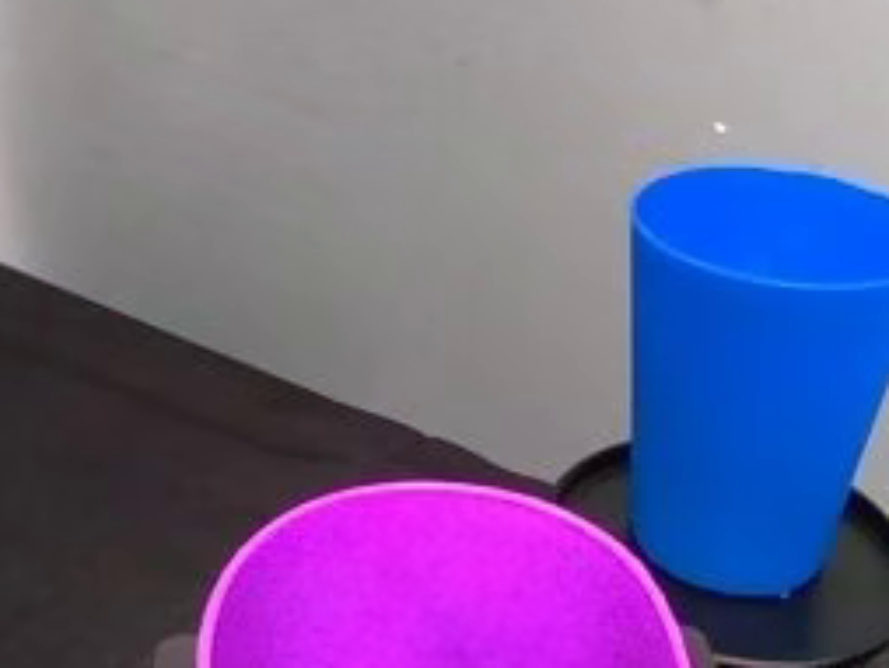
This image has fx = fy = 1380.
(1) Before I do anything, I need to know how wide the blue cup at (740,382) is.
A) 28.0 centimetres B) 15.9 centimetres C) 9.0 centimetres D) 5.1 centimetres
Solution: D
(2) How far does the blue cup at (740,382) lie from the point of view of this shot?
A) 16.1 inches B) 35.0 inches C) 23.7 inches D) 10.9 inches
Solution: D
